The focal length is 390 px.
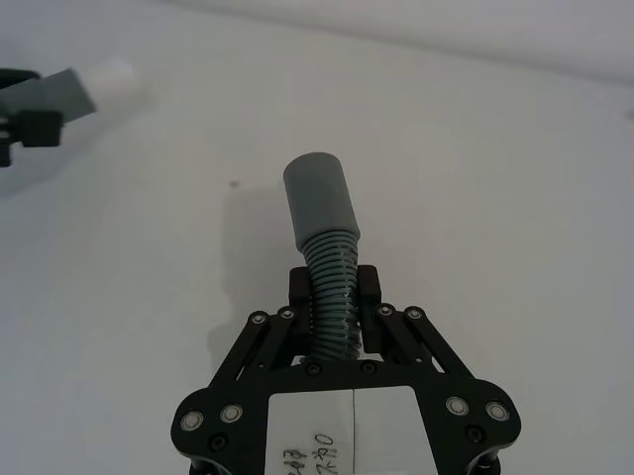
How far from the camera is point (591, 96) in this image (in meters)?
0.215

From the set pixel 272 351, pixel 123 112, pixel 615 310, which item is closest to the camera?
pixel 272 351

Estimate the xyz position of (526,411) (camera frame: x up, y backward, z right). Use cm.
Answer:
(-6.9, -15.3, 8.2)

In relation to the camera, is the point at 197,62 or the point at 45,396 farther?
the point at 197,62

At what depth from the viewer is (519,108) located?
211mm

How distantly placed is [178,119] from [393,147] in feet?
0.373

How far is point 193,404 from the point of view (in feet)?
0.354

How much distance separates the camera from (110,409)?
0.152 metres

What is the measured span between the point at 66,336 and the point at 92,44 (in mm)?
170

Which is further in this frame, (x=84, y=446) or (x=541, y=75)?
(x=541, y=75)

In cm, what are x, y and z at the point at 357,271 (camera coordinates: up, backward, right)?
(-1.4, -16.3, 1.6)

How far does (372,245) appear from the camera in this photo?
18.0cm

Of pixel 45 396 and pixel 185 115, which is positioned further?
pixel 185 115

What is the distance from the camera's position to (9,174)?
0.192 metres

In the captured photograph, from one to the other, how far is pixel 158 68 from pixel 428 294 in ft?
0.624

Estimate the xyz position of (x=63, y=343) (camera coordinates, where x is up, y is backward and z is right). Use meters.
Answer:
(-0.045, -0.162, -0.107)

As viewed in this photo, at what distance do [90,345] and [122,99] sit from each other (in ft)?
0.429

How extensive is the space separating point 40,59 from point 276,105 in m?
0.142

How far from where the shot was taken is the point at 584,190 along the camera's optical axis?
0.193 metres

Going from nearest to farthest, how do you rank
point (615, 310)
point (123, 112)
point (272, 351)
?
point (272, 351)
point (615, 310)
point (123, 112)

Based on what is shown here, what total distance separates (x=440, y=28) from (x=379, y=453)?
0.766 ft

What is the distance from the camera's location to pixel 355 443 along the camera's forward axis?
0.096 meters

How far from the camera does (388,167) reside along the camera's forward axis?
0.195 metres
